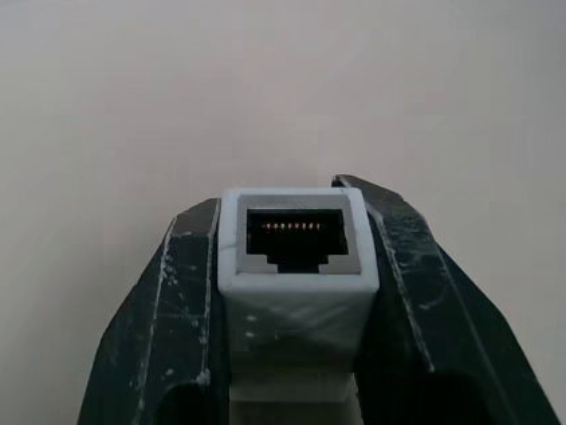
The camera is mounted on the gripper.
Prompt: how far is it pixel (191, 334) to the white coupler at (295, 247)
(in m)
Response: approx. 0.021 metres

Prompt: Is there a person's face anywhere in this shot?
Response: No, there isn't.

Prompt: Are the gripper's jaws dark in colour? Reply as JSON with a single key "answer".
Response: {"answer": "yes"}

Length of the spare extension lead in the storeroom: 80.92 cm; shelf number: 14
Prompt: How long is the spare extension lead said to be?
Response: The spare extension lead is 80.92 cm long.

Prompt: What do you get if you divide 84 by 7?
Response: Dividing 84 by 7 gives 12.

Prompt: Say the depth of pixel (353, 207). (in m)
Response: approx. 0.076 metres

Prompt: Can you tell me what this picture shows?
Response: Two scuffed gripper jaws hold a small white block with a network-style socket and a row of metal contacts, in front of a plain pale surface.

